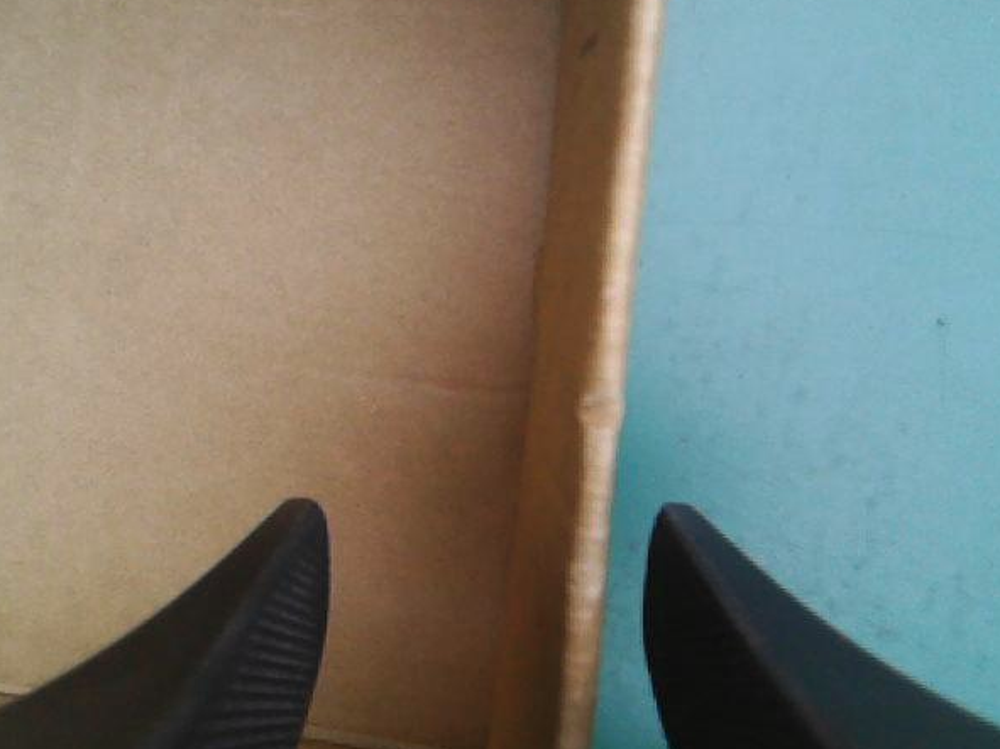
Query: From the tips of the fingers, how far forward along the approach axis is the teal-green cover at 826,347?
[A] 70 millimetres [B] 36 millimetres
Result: A
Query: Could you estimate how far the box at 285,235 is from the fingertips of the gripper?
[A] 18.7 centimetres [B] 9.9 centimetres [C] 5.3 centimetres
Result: B
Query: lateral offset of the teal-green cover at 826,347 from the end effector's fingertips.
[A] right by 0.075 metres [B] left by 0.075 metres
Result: A
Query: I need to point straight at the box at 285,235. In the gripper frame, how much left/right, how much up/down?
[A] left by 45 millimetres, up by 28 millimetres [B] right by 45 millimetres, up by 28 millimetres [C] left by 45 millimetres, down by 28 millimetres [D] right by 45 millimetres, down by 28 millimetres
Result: A
